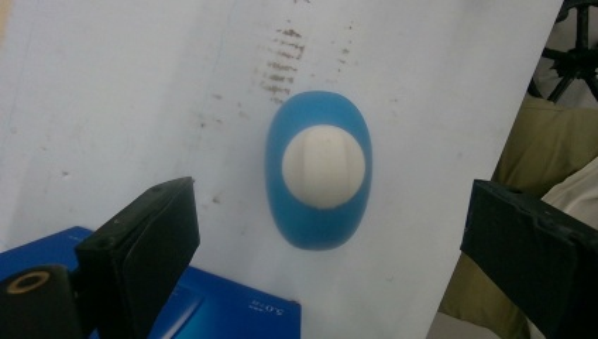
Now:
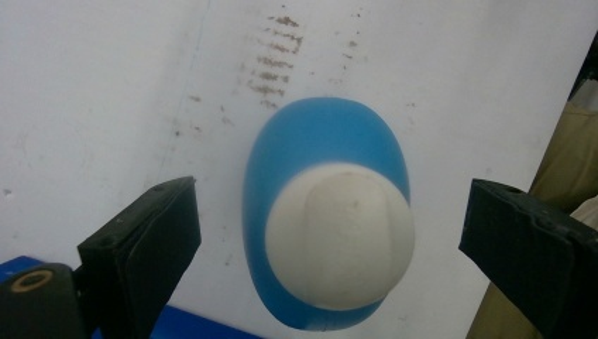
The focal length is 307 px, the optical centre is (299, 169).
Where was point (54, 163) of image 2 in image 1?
[102, 149]
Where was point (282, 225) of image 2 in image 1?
[291, 156]
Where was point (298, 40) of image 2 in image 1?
[301, 48]
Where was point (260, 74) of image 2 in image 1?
[270, 76]
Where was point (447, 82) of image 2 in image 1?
[424, 82]
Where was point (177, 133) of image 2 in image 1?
[202, 125]
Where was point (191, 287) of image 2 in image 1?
[213, 252]
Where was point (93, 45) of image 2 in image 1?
[135, 54]
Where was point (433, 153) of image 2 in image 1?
[413, 140]
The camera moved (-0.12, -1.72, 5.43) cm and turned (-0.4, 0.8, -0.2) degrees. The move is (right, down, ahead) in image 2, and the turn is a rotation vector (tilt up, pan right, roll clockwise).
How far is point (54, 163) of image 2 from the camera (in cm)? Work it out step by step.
In image 1: (102, 149)
Lens distortion: small
Corrected for the turn = (102, 149) rotated by (0.4, -0.8, 0.2) degrees = (96, 146)
Parallax in x = 96 - 54 = 42 px
Pixels from centre = 96 - 299 = -203 px
Depth = (focal length × move right - pixels from centre × move ahead) / parallax = (307 × (-0.12) - (-203) × 5.43) / 42 = (-36.84 - (-1102.29)) / 42 = 1065.45 / 42 = 25.4 cm
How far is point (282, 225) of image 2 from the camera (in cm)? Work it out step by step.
In image 1: (291, 156)
Lens distortion: small
Corrected for the turn = (291, 156) rotated by (0.4, -0.8, 0.2) degrees = (287, 154)
Parallax in y = 154 - 225 = -71 px
Pixels from centre = 154 - 169 = -15 px
Depth = (focal length × move down - pixels from centre × move ahead) / parallax = (307 × (-1.72) - (-15) × 5.43) / (-71) = (-528.04 - (-81.45)) / (-71) = -446.59 / (-71) = 6.3 cm
